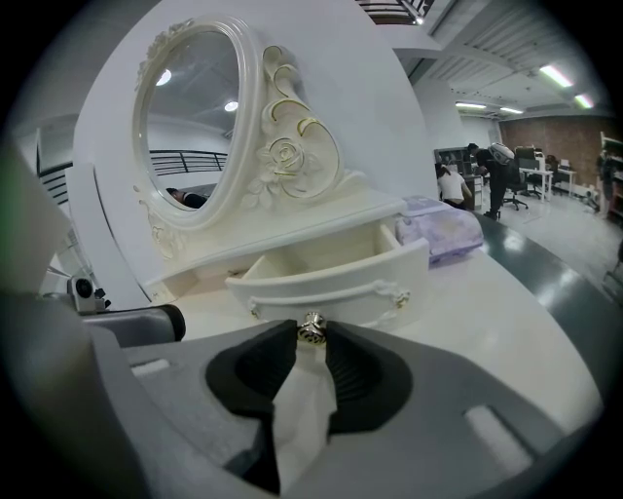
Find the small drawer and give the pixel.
(x=331, y=278)

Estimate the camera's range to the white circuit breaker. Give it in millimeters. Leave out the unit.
No white circuit breaker in this image

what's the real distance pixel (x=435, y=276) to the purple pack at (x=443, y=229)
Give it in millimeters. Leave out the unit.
56

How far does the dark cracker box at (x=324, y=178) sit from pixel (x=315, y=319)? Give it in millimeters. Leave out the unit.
Not in view

